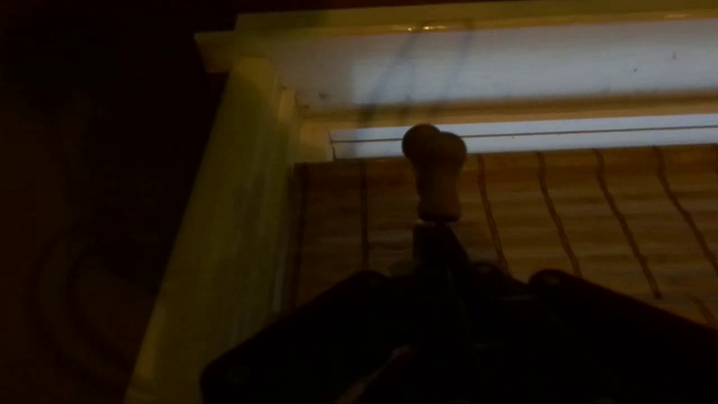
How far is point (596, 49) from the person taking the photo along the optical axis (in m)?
0.396

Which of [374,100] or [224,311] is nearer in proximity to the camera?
[224,311]

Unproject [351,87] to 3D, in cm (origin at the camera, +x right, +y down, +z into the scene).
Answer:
(-0.8, -12.1, 42.4)

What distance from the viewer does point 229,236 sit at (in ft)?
0.866

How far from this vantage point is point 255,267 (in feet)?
0.890

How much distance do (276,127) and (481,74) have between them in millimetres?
213

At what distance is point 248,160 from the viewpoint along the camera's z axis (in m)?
0.311

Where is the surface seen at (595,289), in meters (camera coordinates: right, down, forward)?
(0.066, 0.024, 0.116)

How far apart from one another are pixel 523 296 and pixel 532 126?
0.384m

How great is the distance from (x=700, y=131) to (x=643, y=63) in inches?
4.63

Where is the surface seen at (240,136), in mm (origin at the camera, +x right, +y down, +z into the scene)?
(-93, -53, 323)

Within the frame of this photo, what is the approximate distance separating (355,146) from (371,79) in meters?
0.076

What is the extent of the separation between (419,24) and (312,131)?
149 mm

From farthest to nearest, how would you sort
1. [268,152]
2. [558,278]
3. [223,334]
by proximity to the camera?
[268,152]
[223,334]
[558,278]

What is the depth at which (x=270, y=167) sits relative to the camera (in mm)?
333

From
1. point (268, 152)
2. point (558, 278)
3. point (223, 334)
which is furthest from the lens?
point (268, 152)

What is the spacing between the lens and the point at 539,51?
0.397m

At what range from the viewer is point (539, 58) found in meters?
0.403

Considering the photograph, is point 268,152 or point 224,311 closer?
point 224,311

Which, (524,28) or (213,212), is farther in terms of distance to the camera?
(524,28)

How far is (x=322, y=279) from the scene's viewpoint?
0.294 metres

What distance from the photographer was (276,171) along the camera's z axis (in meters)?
0.341
